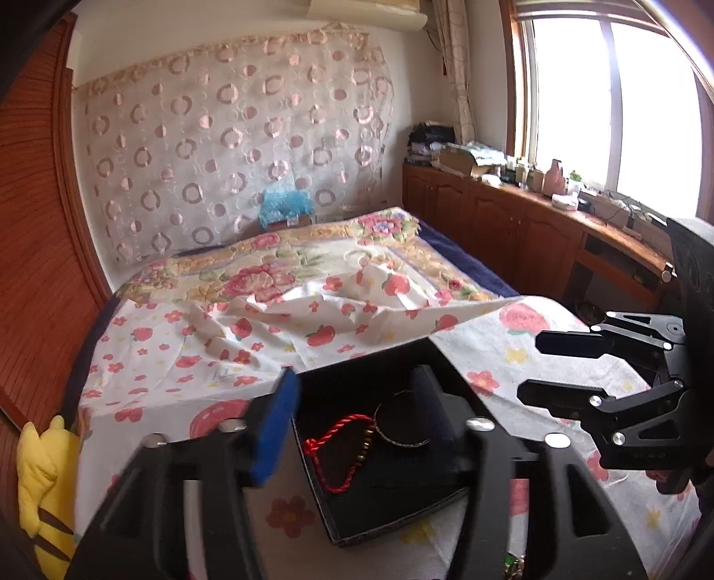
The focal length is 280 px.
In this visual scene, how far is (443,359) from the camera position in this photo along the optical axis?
211mm

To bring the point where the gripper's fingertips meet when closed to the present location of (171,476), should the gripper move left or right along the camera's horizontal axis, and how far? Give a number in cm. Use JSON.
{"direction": "left", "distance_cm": 5.2}

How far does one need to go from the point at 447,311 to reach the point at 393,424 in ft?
1.03

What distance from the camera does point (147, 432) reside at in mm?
194

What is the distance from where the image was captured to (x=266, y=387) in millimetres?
258

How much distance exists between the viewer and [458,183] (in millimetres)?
1553

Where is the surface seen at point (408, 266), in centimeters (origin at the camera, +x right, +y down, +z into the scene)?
(19.7, -14.2, 102.4)

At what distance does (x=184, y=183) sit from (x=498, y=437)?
6.532 ft

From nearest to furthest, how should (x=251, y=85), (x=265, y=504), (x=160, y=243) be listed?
(x=265, y=504)
(x=251, y=85)
(x=160, y=243)

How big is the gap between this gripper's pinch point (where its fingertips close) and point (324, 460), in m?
0.11

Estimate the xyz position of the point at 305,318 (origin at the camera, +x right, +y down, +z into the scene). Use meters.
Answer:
(-0.138, 0.041, 0.726)

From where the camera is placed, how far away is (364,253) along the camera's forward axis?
3.648 feet

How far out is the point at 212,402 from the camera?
23.5cm

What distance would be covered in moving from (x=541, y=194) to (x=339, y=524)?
5.750 ft

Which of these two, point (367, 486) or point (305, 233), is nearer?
point (367, 486)

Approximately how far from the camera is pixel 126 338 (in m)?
0.61

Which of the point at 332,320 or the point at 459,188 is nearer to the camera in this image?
the point at 332,320

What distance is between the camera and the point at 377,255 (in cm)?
109.6

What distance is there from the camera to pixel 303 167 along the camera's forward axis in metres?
1.75

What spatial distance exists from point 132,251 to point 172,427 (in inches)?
77.71

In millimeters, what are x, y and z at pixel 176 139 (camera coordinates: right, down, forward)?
(-1164, -1058, 1244)

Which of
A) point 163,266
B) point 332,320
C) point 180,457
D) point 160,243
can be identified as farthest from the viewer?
point 160,243

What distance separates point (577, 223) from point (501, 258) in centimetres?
55.3

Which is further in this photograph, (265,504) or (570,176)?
(570,176)

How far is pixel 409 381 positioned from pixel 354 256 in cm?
89.1

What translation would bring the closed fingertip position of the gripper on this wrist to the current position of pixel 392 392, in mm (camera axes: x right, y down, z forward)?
(32, 44, 103)

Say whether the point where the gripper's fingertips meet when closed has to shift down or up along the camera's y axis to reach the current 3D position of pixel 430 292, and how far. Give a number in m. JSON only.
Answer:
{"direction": "up", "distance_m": 0.073}
